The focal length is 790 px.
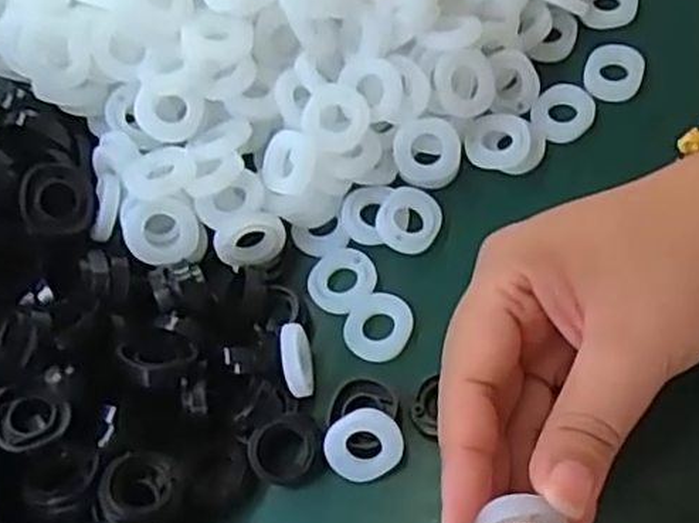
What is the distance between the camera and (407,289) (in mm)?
318

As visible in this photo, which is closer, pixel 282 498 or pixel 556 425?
pixel 556 425

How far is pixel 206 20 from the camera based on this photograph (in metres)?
0.332

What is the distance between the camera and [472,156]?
0.328m

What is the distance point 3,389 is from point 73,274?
0.048 meters

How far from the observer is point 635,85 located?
13.24 inches

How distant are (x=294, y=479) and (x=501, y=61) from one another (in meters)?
0.190

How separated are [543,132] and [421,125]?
0.177 ft

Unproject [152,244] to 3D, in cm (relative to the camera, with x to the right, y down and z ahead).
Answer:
(-7.4, -0.5, 31.9)

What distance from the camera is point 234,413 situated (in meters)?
0.285

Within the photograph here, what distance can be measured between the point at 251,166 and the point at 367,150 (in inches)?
2.14

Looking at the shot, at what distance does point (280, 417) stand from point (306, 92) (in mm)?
133

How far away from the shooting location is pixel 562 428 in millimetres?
208

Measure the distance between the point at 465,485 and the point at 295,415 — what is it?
0.322 ft

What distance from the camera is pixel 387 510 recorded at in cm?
27.6

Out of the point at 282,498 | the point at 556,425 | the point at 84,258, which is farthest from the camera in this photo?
the point at 84,258

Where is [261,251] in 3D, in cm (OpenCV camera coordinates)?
(-3.3, -0.3, 31.9)

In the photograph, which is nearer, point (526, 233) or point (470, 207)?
point (526, 233)

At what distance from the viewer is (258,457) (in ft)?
0.928

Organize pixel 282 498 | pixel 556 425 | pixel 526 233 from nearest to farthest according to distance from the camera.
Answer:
pixel 556 425 → pixel 526 233 → pixel 282 498

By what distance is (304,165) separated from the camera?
0.316 meters

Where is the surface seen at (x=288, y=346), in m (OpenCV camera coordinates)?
(-0.022, 0.032, 0.293)

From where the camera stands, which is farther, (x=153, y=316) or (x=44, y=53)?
(x=44, y=53)
